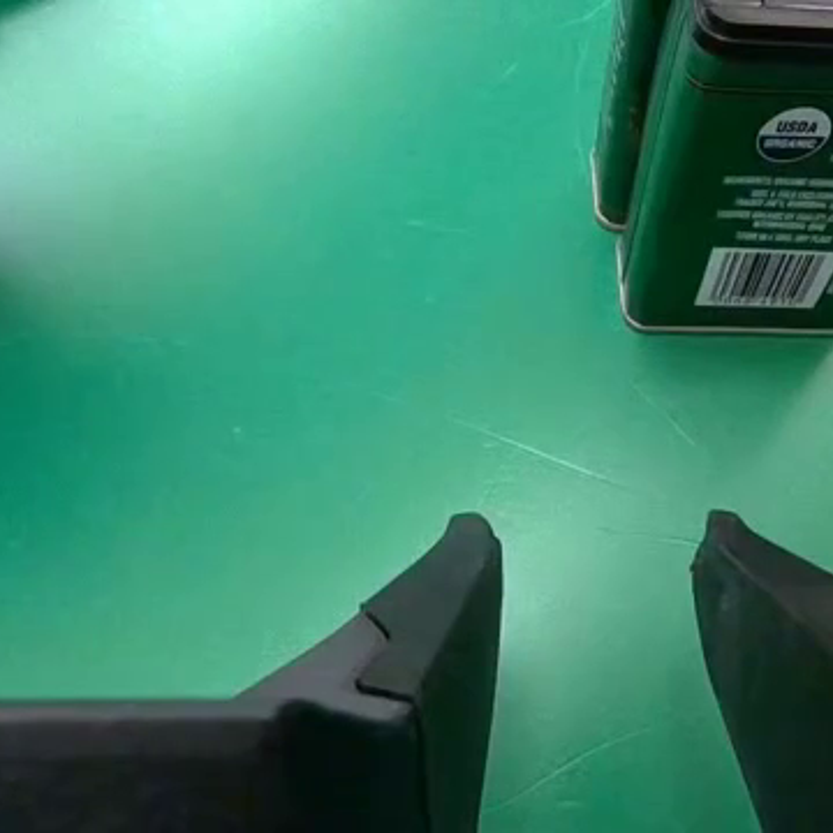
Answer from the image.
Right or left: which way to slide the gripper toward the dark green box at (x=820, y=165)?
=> right
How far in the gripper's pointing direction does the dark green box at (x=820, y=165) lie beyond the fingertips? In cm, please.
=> 5.4
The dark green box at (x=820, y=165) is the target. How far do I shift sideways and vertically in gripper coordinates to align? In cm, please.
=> right by 4.6 / up by 5.3
